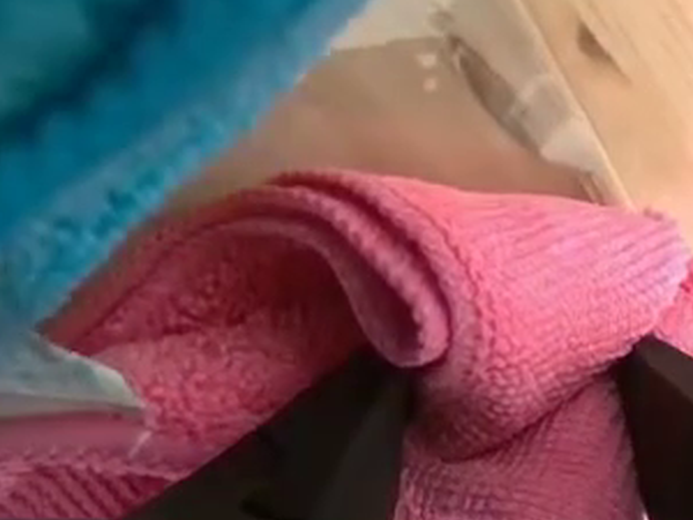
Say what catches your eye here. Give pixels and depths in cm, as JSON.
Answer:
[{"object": "pink towel", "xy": [507, 310], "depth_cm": 8.9}]

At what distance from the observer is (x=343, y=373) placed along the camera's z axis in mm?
91

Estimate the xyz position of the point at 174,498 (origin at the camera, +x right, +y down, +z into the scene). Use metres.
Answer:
(-0.014, 0.019, 0.064)

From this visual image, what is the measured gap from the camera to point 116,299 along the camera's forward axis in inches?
4.21

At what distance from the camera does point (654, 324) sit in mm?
102

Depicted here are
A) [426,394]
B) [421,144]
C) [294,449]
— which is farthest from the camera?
[421,144]

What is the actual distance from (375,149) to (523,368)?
0.046 m

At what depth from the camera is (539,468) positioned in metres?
0.094

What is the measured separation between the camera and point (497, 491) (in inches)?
3.73

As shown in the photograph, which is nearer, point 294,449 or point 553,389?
point 294,449

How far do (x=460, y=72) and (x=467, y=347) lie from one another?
0.163 feet

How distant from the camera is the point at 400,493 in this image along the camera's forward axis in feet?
0.332

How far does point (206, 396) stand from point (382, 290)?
2.8cm

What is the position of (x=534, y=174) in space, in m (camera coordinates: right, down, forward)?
(0.033, -0.015, 0.126)

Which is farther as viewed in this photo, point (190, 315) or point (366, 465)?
point (190, 315)

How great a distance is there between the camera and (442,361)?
90mm

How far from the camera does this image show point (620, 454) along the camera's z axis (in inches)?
3.81
